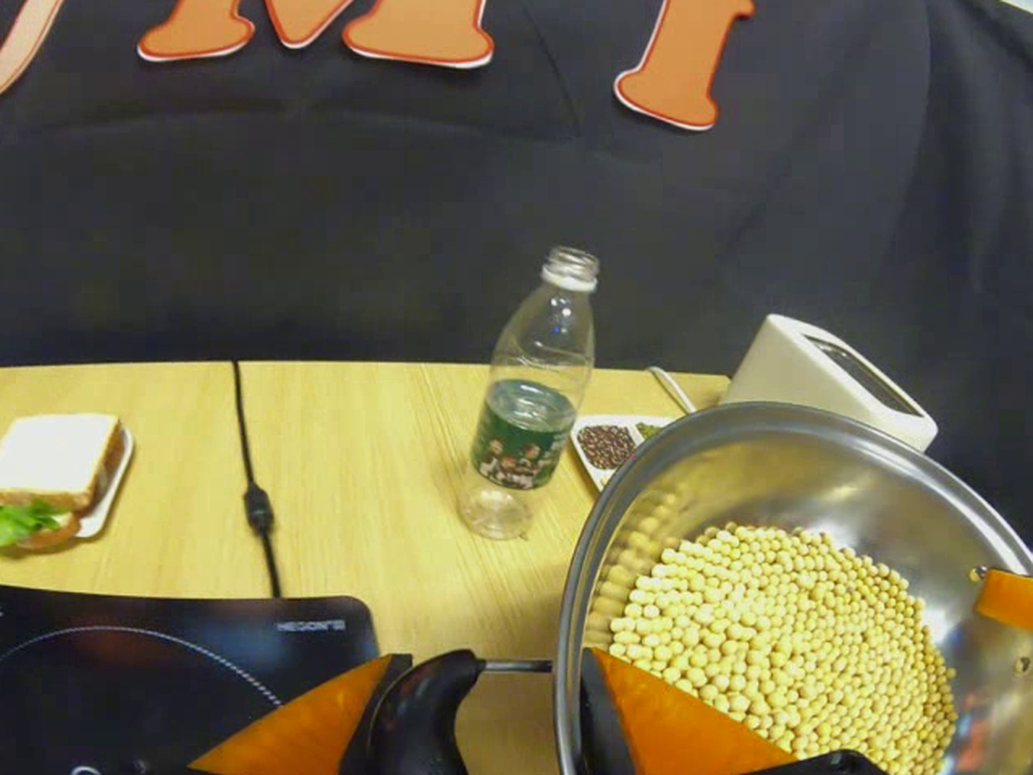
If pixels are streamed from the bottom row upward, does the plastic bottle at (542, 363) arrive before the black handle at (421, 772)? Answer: no
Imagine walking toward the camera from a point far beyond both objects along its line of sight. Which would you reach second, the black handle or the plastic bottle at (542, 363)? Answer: the black handle
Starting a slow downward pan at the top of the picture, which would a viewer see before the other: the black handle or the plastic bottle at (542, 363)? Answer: the plastic bottle
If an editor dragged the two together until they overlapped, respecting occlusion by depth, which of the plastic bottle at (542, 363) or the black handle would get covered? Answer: the plastic bottle
